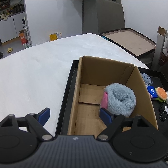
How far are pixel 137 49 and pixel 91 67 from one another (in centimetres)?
51.9

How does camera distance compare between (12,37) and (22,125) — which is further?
(12,37)

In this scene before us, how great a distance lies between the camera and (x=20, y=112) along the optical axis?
0.733ft

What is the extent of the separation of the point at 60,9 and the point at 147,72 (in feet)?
4.784

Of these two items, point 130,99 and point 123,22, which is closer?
point 130,99

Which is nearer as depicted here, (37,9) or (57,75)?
(57,75)

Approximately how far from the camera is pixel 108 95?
0.631ft

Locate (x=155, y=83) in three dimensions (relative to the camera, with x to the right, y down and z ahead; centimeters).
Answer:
(31.1, -0.5, 33.2)

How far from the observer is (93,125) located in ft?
0.672

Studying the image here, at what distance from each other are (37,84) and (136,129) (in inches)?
12.47

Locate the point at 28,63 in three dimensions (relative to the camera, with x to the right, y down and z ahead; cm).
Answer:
(-26.0, -10.0, 39.2)

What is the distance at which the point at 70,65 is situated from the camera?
38.4 centimetres

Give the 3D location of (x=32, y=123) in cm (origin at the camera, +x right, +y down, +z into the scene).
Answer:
(-4.5, 3.5, 7.1)

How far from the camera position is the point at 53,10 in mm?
1073

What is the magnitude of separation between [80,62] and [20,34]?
204.5 cm

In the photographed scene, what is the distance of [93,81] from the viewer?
283 mm

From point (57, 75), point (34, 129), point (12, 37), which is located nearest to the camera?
point (34, 129)

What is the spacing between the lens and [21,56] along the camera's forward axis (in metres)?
0.437

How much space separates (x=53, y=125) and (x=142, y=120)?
0.199 metres

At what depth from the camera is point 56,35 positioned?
1286 millimetres

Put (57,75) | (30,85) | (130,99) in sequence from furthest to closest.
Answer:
1. (57,75)
2. (30,85)
3. (130,99)

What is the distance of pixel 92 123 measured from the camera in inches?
8.19

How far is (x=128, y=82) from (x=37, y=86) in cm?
29.0
